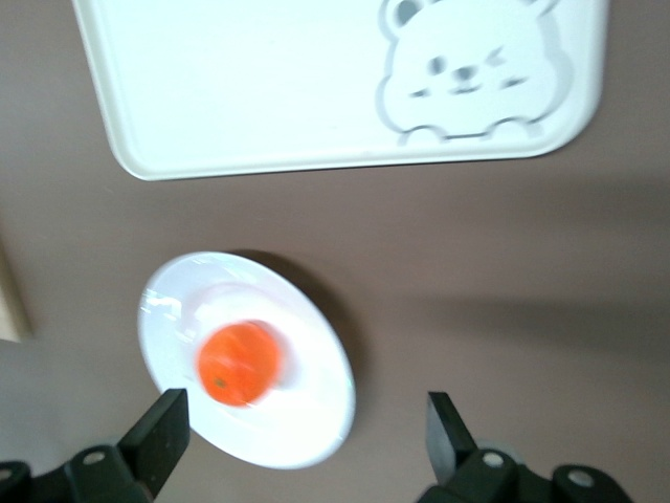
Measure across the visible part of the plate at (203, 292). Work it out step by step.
Actual size ≈ 22.2 cm
Edges: (165, 264), (329, 455)
Apparent size = √((329 − 165)² + (455 − 264)²) = 252 px
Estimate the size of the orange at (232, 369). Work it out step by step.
Actual size ≈ 7.1 cm
Edges: (209, 393), (268, 334)
Apparent size = √((268 − 209)² + (393 − 334)²) = 83 px
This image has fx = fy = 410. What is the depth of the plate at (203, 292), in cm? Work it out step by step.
Distance from the camera = focal length × actual size / apparent size = 410 × 22.2 / 252 = 36.1 cm
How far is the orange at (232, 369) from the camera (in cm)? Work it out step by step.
Distance from the camera = focal length × actual size / apparent size = 410 × 7.1 / 83 = 35.1 cm
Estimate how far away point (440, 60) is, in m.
0.257
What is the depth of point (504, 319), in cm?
29.7
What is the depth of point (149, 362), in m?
0.411
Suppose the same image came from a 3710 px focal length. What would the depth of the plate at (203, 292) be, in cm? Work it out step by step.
Distance from the camera = focal length × actual size / apparent size = 3710 × 22.2 / 252 = 326.8 cm
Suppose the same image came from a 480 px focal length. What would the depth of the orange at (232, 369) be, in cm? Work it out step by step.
Distance from the camera = focal length × actual size / apparent size = 480 × 7.1 / 83 = 41.1 cm
